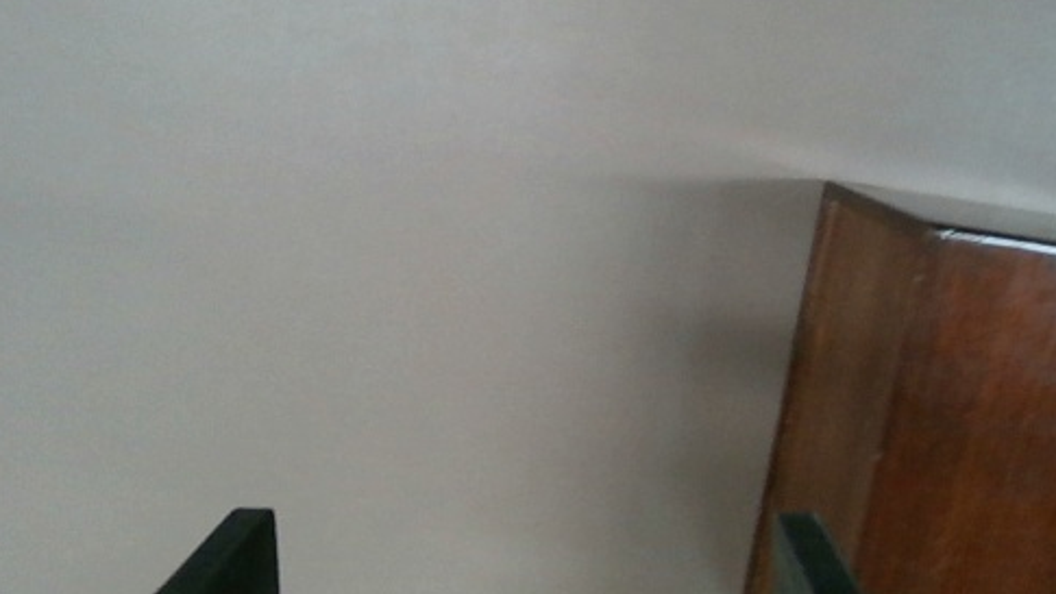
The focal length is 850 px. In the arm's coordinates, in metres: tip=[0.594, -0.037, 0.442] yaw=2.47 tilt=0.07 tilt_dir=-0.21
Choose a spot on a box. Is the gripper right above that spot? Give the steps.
Box: pixel (1028, 468)
Going straight down, the gripper lands at: (605, 248)
Offset right in the picture ≈ 0.206 m
Offset up in the picture ≈ -0.078 m
Picture right, in the arm's axes = (cos(yaw), sin(yaw)) = (cos(2.47), sin(2.47)) = (-0.783, 0.622)
Picture up, in the arm's axes = (-sin(yaw), cos(yaw)) = (-0.622, -0.783)
Move = offset right × picture right + offset up × picture up = 0.206 × (-0.783, 0.622) + (-0.078) × (-0.622, -0.783) = (-0.113, 0.189) m
Target = tip + move = (0.594, -0.037) + (-0.113, 0.189) = (0.481, 0.152) m
Length of the move = √((-0.113)² + 0.189²) = 0.220 m
Lined up (within 0.02 m)? 0.220 ≥ 0.02, so no
